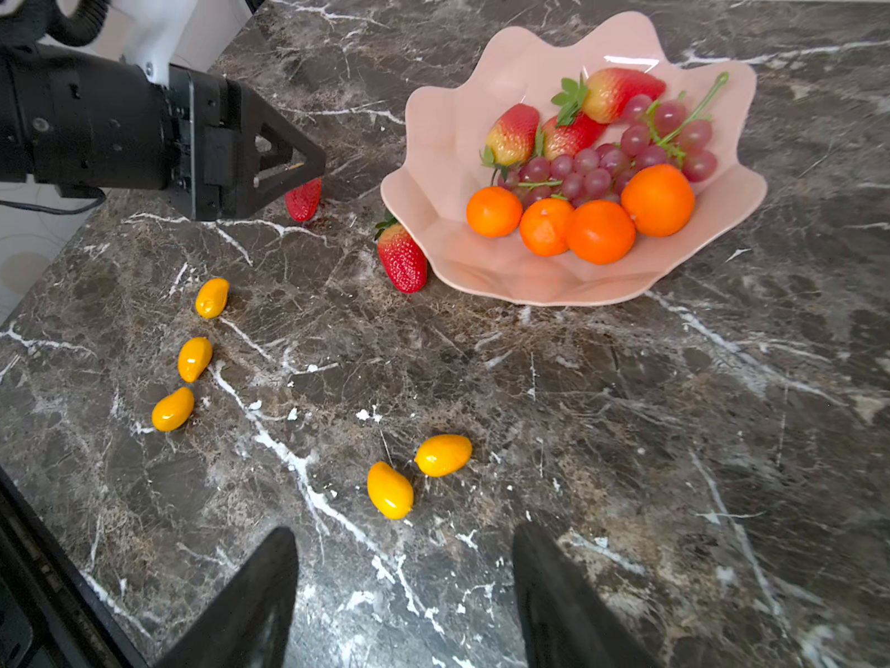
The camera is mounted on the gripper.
Q: So in this frame, is the fruit bowl near (493, 268) off to the right or the left of the gripper?
A: Right
Q: Would going 20 centimetres forward leave the gripper's fingertips short of the yellow oval fruit near (389, 488)? Write 1 for yes and 0 for no.
A: 0
Q: Please state whether the yellow oval fruit near (389, 488) is down or up from the fruit bowl near (493, 268) in the image frame.
A: Down
